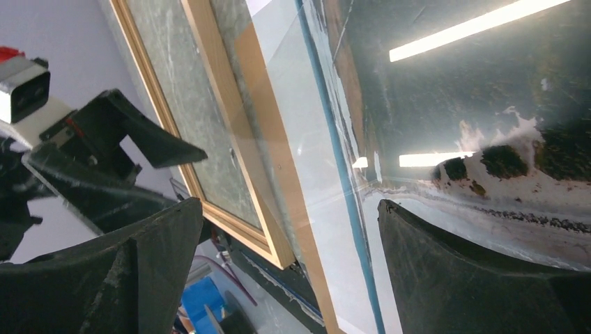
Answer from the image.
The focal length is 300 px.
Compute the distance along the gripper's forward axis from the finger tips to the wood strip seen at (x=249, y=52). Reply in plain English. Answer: Close to 15.0cm.
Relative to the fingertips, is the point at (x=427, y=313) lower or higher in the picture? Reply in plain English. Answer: In the picture, the point at (x=427, y=313) appears lower than the fingertips.
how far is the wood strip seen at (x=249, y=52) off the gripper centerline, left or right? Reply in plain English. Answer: That's 3.8cm left.
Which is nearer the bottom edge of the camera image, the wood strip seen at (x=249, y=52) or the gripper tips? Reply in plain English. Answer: The gripper tips are closer to the bottom edge than the wood strip seen at (x=249, y=52).
